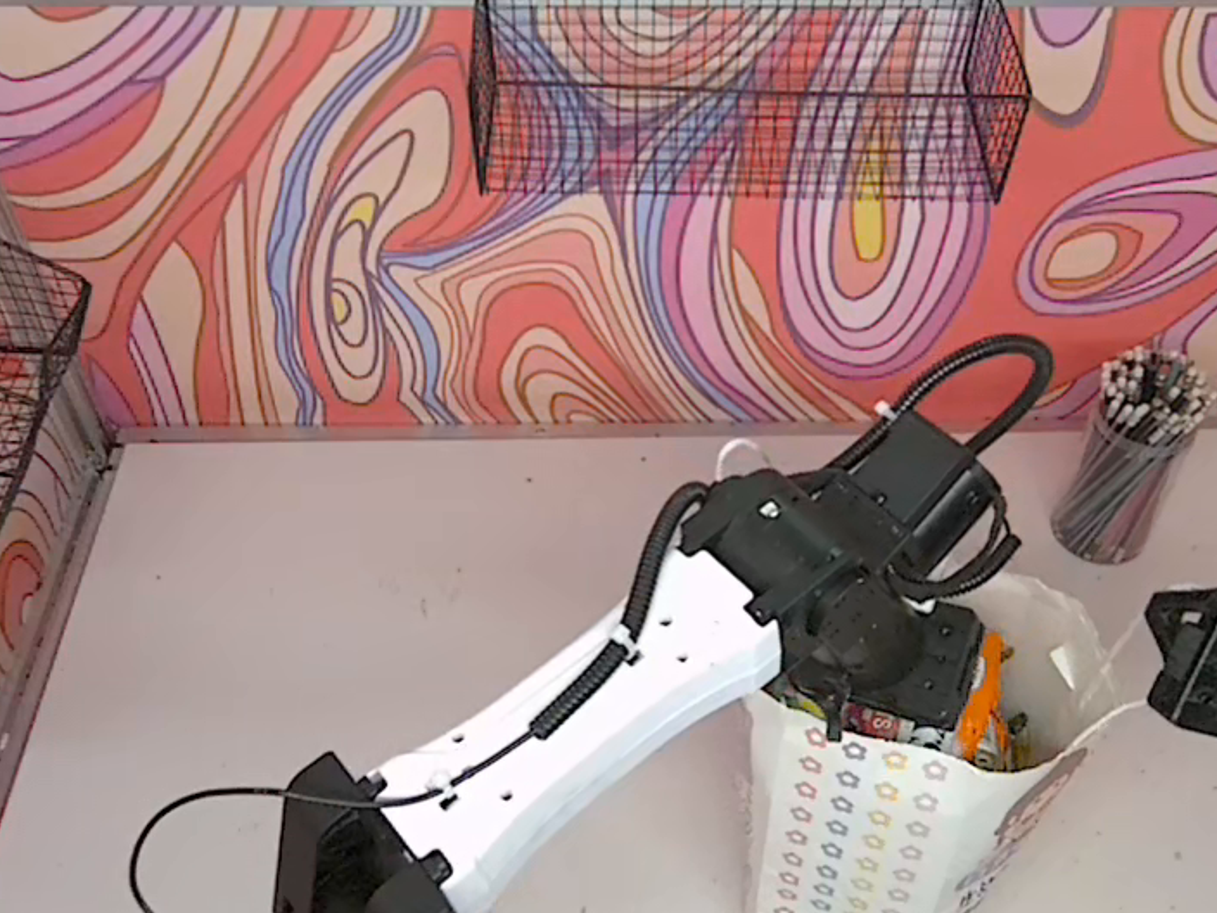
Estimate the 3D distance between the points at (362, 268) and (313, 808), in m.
0.74
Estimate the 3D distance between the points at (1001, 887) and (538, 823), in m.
0.52
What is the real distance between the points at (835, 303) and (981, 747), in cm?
53.3
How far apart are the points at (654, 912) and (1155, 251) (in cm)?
73.5
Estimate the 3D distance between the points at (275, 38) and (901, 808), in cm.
74.1
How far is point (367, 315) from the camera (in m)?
1.18
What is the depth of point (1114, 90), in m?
1.03
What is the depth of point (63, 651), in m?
1.07
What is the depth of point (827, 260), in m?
1.15
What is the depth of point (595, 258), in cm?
114.3
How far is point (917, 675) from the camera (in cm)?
70.6
